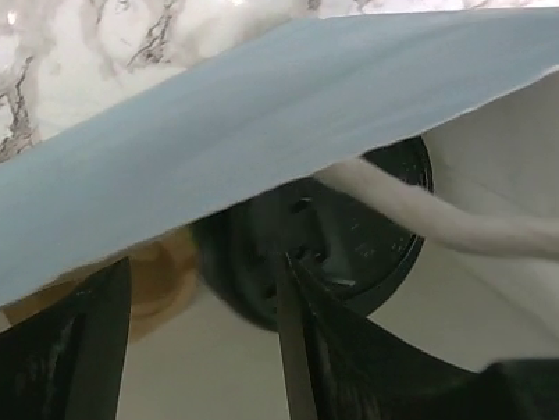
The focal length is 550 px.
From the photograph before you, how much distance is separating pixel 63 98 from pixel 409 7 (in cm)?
20.6

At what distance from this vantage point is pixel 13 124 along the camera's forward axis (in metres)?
0.291

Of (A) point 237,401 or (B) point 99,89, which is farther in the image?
(B) point 99,89

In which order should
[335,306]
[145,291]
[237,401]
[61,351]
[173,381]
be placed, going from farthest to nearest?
[145,291] → [173,381] → [237,401] → [335,306] → [61,351]

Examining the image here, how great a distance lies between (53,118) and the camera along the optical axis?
0.296 meters

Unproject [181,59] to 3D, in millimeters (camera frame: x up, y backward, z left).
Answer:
(85, -302, 55)

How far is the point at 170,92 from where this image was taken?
29.3 centimetres

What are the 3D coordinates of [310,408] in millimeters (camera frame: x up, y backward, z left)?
(-34, -96, -5)

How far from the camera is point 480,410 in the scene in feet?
0.133

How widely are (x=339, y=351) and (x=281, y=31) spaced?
250 millimetres

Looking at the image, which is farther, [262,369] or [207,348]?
[207,348]

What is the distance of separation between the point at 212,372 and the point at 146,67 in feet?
0.549

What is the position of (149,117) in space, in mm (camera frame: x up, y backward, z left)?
(48, -276, 67)

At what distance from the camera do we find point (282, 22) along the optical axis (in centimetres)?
30.8

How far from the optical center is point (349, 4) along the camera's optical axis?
0.314m

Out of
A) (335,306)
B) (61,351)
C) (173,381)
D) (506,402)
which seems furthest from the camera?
(173,381)

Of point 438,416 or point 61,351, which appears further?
point 61,351

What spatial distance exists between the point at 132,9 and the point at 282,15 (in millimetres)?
84

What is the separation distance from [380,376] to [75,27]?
27.1cm

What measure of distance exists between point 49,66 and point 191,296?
0.489 feet

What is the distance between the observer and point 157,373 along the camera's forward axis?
0.861 feet

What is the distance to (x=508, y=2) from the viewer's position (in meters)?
0.337

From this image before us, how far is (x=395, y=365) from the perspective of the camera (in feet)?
0.258
